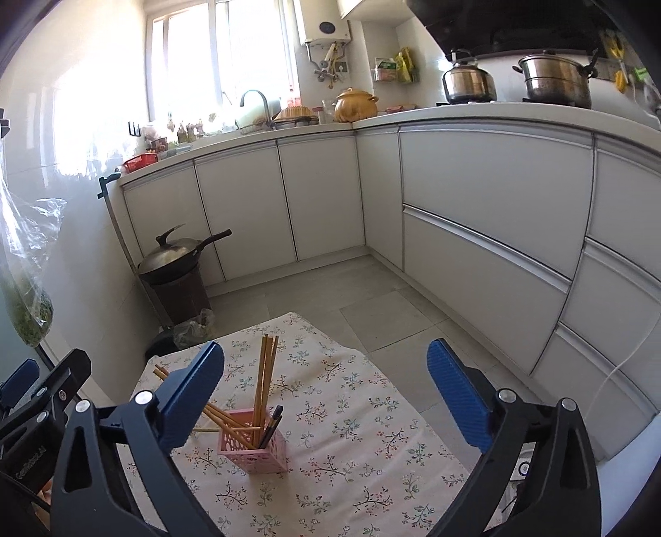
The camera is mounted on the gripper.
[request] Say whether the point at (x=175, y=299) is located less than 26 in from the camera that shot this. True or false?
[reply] False.
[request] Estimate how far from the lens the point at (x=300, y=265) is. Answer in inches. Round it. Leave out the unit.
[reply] 56
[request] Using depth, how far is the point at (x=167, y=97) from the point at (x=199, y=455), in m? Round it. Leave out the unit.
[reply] 2.03
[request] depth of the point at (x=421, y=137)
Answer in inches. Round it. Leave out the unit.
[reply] 29
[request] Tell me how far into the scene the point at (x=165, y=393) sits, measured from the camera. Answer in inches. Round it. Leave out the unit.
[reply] 3
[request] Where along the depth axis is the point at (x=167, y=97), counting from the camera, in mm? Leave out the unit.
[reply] 1222
